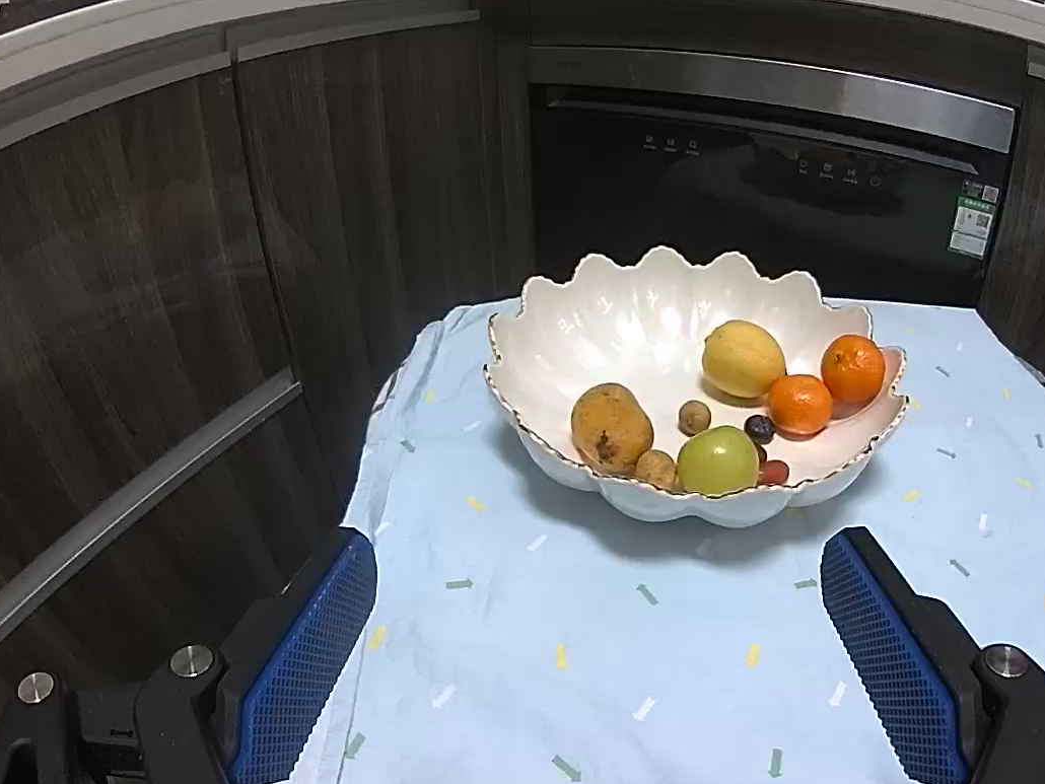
Under the rule 'ignore the green apple unless it is the farther of it and the built-in dishwasher from the lens', is the green apple ignored?
Answer:
yes
Would the green apple mostly fit inside a crop of the image's left half?
Answer:
no
The built-in dishwasher would end up on which side, right or left, if the picture were turned through 180°?
Answer:
left
